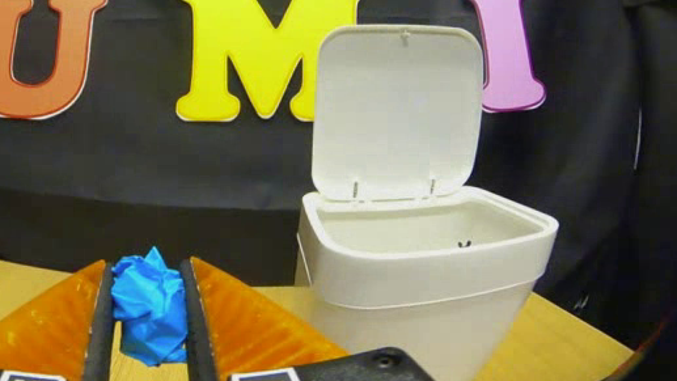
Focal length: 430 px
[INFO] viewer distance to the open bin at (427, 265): 0.26 metres
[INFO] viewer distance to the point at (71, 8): 0.54 metres
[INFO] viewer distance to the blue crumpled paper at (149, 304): 0.12 metres
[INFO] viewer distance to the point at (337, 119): 0.40 metres
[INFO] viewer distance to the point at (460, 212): 0.45 metres
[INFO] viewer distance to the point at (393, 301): 0.26 metres
